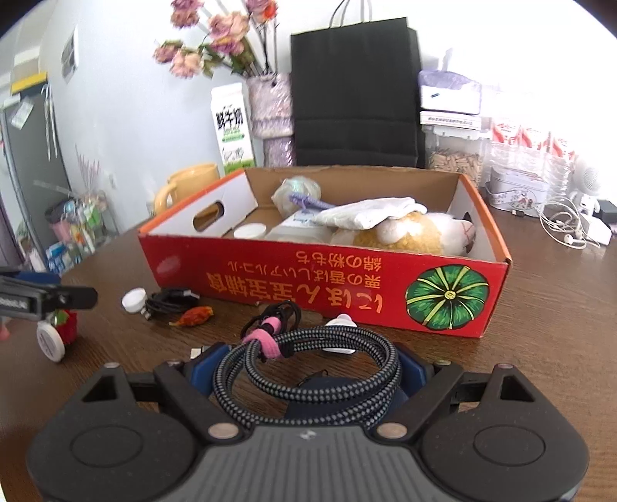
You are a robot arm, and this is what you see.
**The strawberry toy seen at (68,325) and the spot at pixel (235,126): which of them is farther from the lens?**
the spot at pixel (235,126)

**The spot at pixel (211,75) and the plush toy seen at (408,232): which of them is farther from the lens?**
the spot at pixel (211,75)

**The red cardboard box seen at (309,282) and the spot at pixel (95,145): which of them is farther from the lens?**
the spot at pixel (95,145)

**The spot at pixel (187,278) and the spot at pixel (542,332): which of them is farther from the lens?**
the spot at pixel (187,278)

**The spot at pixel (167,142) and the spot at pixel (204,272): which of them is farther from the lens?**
the spot at pixel (167,142)

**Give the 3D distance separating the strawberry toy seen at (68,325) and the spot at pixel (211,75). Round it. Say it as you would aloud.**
fifty-seven centimetres

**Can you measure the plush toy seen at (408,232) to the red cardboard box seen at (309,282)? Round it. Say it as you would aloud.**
eight centimetres

